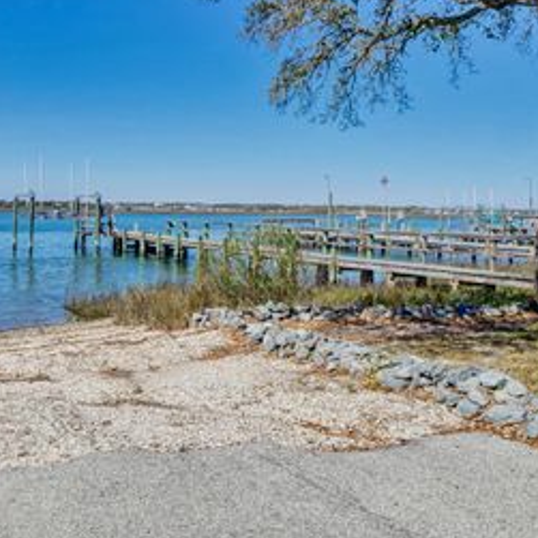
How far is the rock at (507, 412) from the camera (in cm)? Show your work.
Opposite edges: (483, 414), (526, 413)
True size ≈ 33.7 cm
Size in pixels = √((526 − 483)² + (414 − 413)²) = 43 px
Focal length ≈ 720 px
Depth = focal length × true size ÷ size in pixels = 720 × 33.7 ÷ 43 = 564.3 cm
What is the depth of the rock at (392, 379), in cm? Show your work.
Opposite edges: (380, 371), (406, 388)
True size ≈ 29.8 cm
Size in pixels = √((406 − 380)² + (388 − 371)²) = 31 px
Depth = focal length × true size ÷ size in pixels = 720 × 29.8 ÷ 31 = 692.1 cm
